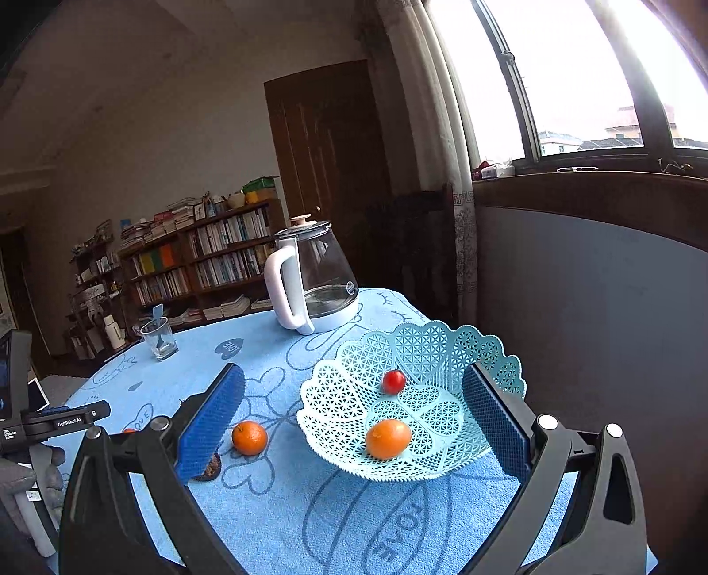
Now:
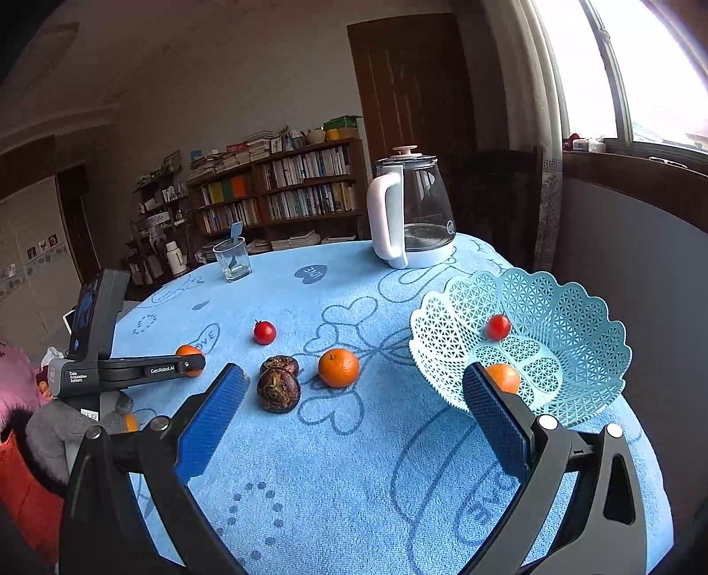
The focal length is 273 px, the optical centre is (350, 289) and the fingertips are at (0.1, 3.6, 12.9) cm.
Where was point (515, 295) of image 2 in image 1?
[409, 347]
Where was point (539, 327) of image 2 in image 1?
[438, 373]
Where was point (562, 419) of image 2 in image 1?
[456, 461]
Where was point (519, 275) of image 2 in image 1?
[410, 328]
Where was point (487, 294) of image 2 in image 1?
[381, 352]
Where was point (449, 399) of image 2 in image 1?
[337, 462]
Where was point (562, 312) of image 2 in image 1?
[459, 355]
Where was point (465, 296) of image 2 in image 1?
[358, 357]
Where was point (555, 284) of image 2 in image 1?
[448, 330]
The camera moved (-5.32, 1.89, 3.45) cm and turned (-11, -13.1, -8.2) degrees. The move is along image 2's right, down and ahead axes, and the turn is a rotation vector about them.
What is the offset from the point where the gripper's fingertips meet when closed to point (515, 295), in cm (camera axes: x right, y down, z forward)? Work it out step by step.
Same point in image 1: (409, 347)
Lens distortion: too large to triangulate
Depth by eye ≈ 27.6 cm
Right of the camera ≈ 19.1 cm
Down from the camera ≈ 0.7 cm
Offset = (right, down, depth) − fingertips = (19.1, 0.7, 27.6) − (0.1, 3.6, 12.9) = (19.0, -2.9, 14.7) cm
Would the fingertips close on that exact spot? no
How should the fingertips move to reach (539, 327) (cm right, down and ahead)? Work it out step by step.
Same point in image 1: (438, 373)
Lens distortion: too large to triangulate
Depth by eye ≈ 25.0 cm
Right of the camera ≈ 21.2 cm
Down from the camera ≈ 4.3 cm
Offset = (right, down, depth) − fingertips = (21.2, 4.3, 25.0) − (0.1, 3.6, 12.9) = (21.1, 0.7, 12.1) cm
Would the fingertips close on that exact spot? no
